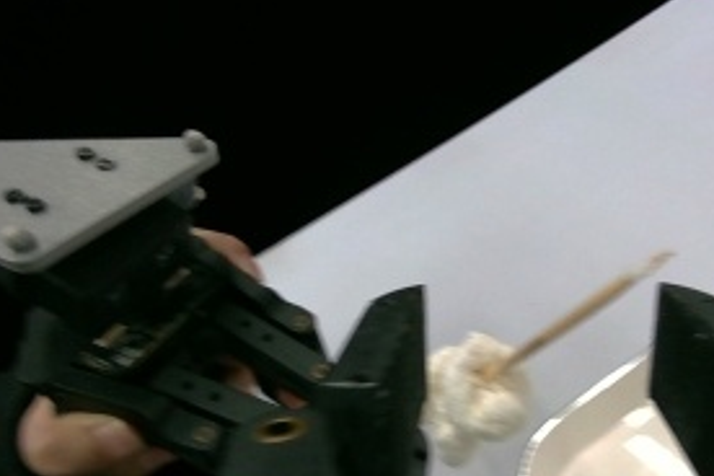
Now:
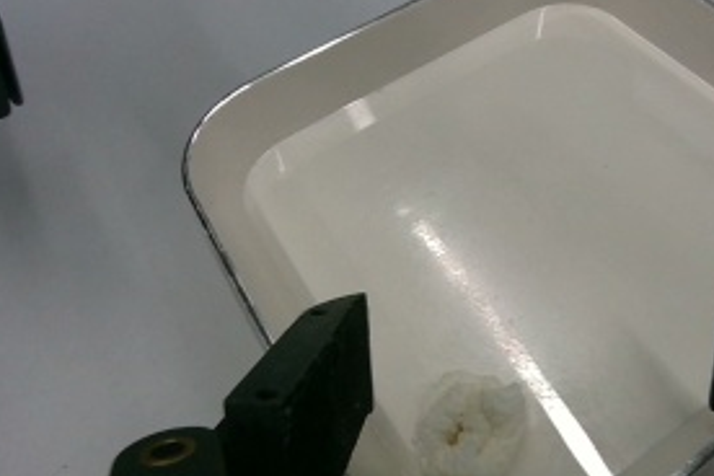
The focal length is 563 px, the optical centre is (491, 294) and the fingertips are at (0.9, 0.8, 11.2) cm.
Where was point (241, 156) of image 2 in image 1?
[554, 470]
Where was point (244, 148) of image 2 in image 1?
[556, 464]
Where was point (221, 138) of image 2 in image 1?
[542, 460]
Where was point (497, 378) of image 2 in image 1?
out of view
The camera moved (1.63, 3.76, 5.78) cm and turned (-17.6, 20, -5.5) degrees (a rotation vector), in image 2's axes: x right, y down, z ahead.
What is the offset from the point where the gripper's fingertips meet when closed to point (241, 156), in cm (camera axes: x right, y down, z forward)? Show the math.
In image 1: (554, 470)
Lens distortion: small
Corrected for the turn = (554, 470) rotated by (17.6, -20, 5.5) degrees = (346, 288)
Disparity in y = 288 − 156 = 132 px
Pixels from centre = 288 − 294 = -6 px
Depth = (focal length × move down − pixels from centre × move ahead) / disparity = (563 × 3.76 − (-6) × 5.78) / 132 = (2116.88 − (-34.68)) / 132 = 2151.56 / 132 = 16.3 cm
Right of the camera = (x − centre x) × depth / focal length = (241 − 491) × 16.3 / 563 = -7.2 cm
Down from the camera = (y − centre y) × depth / focal length = (156 − 294) × 16.3 / 563 = -4.0 cm
Offset = (right, down, depth) − fingertips = (-7.2, -4.0, 16.3) − (0.9, 0.8, 11.2) = (-8.1, -4.8, 5.1) cm
Would closing now pinch that exact spot? no
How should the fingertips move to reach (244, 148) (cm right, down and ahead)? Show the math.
In image 1: (556, 464)
Lens distortion: small
Corrected for the turn = (556, 464) rotated by (17.6, -20, 5.5) degrees = (349, 282)
Disparity in y = 282 − 148 = 134 px
Pixels from centre = 282 − 294 = -12 px
Depth = (focal length × move down − pixels from centre × move ahead) / disparity = (563 × 3.76 − (-12) × 5.78) / 134 = (2116.88 − (-69.36)) / 134 = 2186.24 / 134 = 16.3 cm
Right of the camera = (x − centre x) × depth / focal length = (244 − 491) × 16.3 / 563 = -7.2 cm
Down from the camera = (y − centre y) × depth / focal length = (148 − 294) × 16.3 / 563 = -4.2 cm
Offset = (right, down, depth) − fingertips = (-7.2, -4.2, 16.3) − (0.9, 0.8, 11.2) = (-8.1, -5.0, 5.1) cm
Would closing now pinch that exact spot? no
